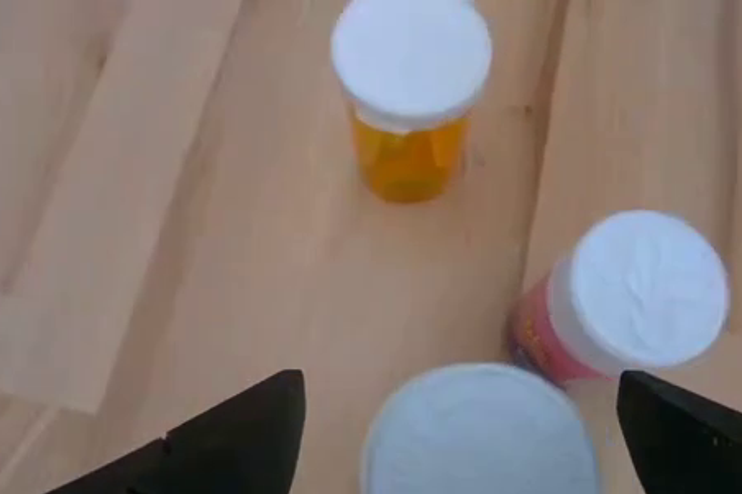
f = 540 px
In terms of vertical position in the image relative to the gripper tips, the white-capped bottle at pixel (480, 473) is further down.
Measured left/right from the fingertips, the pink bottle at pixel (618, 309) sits 3cm right.
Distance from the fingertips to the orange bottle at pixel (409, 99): 8cm.
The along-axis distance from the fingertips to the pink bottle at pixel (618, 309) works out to 2cm.
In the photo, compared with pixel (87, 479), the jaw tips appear higher.
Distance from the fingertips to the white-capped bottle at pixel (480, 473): 2cm.
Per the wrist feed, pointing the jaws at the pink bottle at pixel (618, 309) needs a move up.
